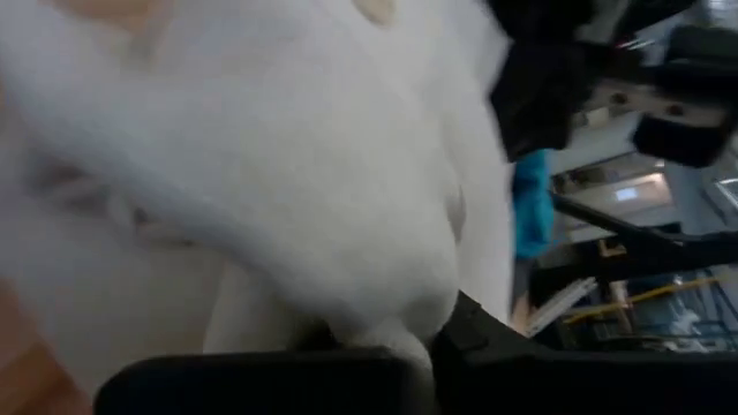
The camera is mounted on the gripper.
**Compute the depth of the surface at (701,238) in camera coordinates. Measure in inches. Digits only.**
21.7

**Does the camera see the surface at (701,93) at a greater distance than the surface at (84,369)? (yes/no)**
Yes

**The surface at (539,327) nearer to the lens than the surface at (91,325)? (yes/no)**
No

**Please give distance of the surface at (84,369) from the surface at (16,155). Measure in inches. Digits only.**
2.9

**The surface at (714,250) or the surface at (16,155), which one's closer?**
surface at (16,155)

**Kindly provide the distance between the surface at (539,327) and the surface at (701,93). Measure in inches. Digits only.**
21.3

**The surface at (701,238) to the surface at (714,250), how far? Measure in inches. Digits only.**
0.9

